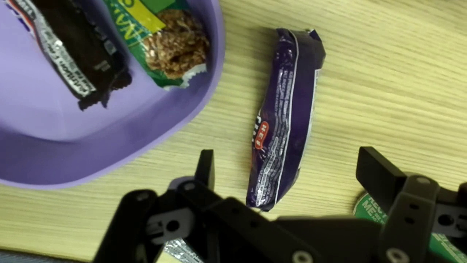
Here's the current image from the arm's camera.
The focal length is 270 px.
The span of the purple wrapped bar from edge to edge is 4 centimeters.
The object referred to as the purple wrapped bar is roughly 13 centimeters long.
